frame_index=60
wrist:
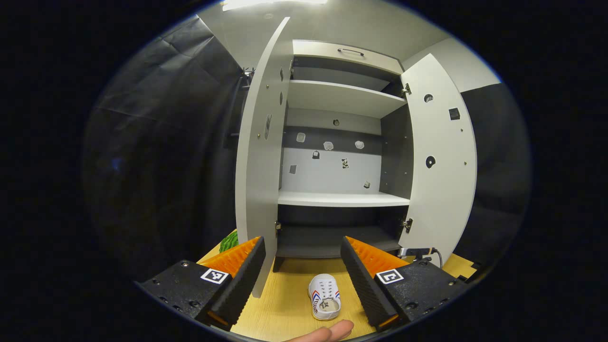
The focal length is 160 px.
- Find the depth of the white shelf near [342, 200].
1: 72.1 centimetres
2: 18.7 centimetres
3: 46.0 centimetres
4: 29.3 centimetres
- 3: 46.0 centimetres
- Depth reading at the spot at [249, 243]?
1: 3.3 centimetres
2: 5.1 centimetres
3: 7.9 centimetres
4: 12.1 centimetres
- 4: 12.1 centimetres
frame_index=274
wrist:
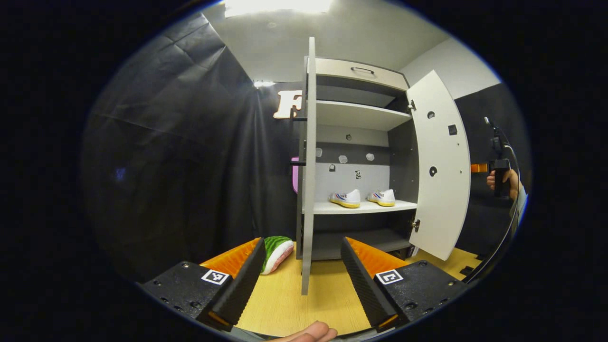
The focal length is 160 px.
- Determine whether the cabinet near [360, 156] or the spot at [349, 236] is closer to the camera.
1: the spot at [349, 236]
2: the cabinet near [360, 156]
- 1: the spot at [349, 236]
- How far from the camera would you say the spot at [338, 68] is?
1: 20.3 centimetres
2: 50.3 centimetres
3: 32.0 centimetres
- 2: 50.3 centimetres
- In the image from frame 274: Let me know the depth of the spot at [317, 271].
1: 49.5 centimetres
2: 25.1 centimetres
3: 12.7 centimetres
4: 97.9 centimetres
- 1: 49.5 centimetres
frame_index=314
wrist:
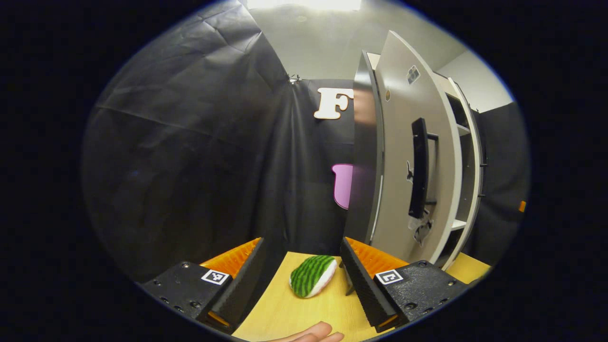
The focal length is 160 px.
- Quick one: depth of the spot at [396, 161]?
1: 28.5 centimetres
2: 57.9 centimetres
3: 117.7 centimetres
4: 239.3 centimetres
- 1: 28.5 centimetres
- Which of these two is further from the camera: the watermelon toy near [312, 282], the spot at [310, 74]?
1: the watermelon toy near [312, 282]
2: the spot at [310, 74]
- 2: the spot at [310, 74]
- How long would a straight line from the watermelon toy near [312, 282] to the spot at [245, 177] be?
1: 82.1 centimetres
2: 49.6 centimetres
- 2: 49.6 centimetres
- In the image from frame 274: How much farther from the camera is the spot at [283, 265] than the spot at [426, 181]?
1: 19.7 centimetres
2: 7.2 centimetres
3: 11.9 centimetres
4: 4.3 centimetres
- 3: 11.9 centimetres
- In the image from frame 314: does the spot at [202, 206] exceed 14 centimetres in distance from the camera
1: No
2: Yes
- 2: Yes
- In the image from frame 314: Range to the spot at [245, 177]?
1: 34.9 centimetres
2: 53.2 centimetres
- 2: 53.2 centimetres
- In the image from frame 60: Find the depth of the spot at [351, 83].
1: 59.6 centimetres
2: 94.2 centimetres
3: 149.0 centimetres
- 1: 59.6 centimetres
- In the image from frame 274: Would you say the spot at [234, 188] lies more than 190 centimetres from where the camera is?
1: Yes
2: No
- 2: No
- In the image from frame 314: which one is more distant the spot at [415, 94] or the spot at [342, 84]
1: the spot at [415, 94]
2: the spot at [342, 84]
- 2: the spot at [342, 84]
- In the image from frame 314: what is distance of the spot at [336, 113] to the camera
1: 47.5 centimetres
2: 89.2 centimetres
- 2: 89.2 centimetres
